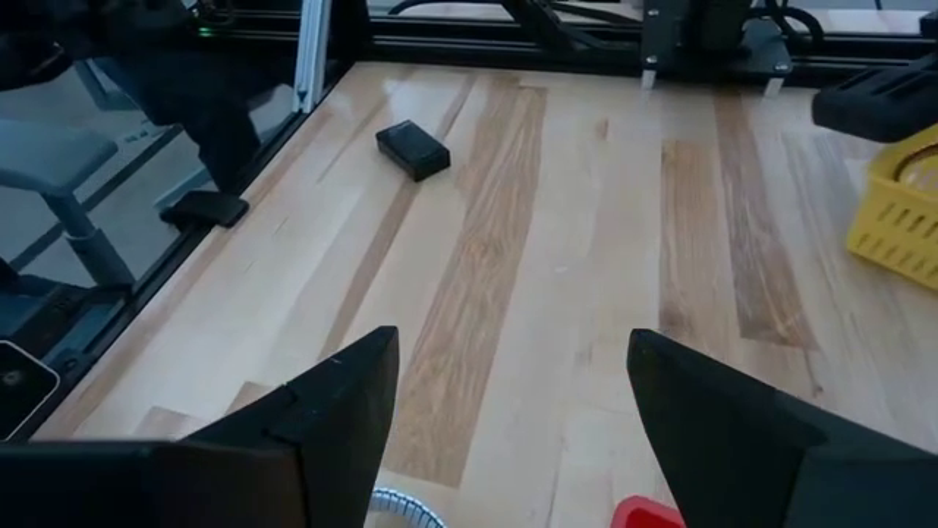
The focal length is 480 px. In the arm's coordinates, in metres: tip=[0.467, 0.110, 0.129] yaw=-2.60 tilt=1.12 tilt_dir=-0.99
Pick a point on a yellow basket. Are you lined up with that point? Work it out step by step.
Yellow basket: pixel (902, 213)
Spot straight below the gripper: (517, 526)
Gap right in the image ≈ 0.212 m
Gap up in the image ≈ 0.133 m
Image right, in the arm's axes = (cos(yaw), sin(yaw)) = (cos(-2.60), sin(-2.60)) = (-0.857, -0.516)
Image up, in the arm's axes = (-sin(yaw), cos(yaw)) = (0.516, -0.857)
Move = gap right × image right + gap up × image up = 0.212 × (-0.857, -0.516) + 0.133 × (0.516, -0.857) = (-0.113, -0.223) m
Target = tip + move = (0.467, 0.110) + (-0.113, -0.223) = (0.354, -0.113) m
Length of the move = √((-0.113)² + (-0.223)²) = 0.250 m
Lined up (within 0.02 m)? 0.250 ≥ 0.02, so no
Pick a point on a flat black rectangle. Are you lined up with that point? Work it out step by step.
Flat black rectangle: pixel (414, 150)
Spot straight below the gripper: (517, 526)
Gap right in the image ≈ -0.065 m
Gap up in the image ≈ 0.264 m
Image right, in the arm's axes = (cos(yaw), sin(yaw)) = (cos(-2.60), sin(-2.60)) = (-0.857, -0.516)
Image up, in the arm's axes = (-sin(yaw), cos(yaw)) = (0.516, -0.857)
Move = gap right × image right + gap up × image up = -0.065 × (-0.857, -0.516) + 0.264 × (0.516, -0.857) = (0.192, -0.193) m
Target = tip + move = (0.467, 0.110) + (0.192, -0.193) = (0.659, -0.083) m
Length of the move = √(0.192² + (-0.193)²) = 0.272 m
Lined up (within 0.02 m)? 0.272 ≥ 0.02, so no
